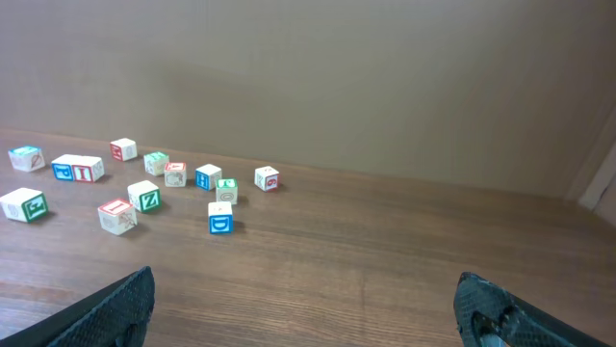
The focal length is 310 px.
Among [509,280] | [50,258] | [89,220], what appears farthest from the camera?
[89,220]

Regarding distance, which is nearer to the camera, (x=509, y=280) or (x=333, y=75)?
(x=509, y=280)

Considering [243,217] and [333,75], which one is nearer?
[243,217]

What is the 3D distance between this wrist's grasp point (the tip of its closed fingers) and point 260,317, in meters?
0.230

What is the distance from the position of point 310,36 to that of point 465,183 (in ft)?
1.357

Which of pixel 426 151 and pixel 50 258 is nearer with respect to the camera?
pixel 50 258

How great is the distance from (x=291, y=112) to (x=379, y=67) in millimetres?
177

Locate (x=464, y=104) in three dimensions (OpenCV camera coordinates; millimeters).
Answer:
(288, -122, 562)

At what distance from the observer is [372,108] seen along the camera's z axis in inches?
22.65

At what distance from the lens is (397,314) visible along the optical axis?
315 millimetres

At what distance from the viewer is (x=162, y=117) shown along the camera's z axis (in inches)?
23.94

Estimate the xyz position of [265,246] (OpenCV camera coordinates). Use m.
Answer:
(-0.050, 0.092, 0.390)

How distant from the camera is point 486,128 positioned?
57.7 cm

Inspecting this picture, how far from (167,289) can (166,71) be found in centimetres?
41.1

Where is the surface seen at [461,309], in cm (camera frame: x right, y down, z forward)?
(4.6, 4.0, 9.1)

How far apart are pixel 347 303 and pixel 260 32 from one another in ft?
1.460

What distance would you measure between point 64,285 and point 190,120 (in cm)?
37.0

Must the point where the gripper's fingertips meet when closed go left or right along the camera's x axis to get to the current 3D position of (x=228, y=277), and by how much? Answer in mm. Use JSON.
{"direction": "left", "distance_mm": 83}

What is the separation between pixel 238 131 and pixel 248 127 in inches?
0.91

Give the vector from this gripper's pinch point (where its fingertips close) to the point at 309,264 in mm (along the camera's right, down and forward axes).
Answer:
(5, 74, 274)

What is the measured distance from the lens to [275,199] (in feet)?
1.634

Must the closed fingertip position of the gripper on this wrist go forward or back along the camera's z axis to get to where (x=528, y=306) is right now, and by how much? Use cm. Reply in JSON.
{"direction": "back", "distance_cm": 2.4}

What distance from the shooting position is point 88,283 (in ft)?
1.022

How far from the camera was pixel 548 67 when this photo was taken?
52.6 cm

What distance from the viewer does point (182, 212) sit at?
1.433 feet

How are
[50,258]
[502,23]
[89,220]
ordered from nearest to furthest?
[50,258] < [89,220] < [502,23]

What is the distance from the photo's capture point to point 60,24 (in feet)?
1.784
